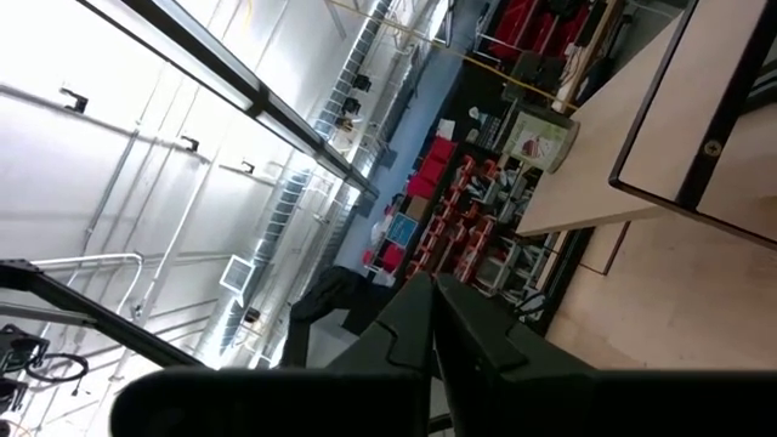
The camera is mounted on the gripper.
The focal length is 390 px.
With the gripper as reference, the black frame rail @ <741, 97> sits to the right.
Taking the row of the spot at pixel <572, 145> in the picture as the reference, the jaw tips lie below it.
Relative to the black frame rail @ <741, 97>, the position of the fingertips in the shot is lower.
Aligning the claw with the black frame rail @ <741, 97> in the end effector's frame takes 18 cm to the right and 4 cm up.
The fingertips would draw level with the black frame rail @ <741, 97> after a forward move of 13 cm.
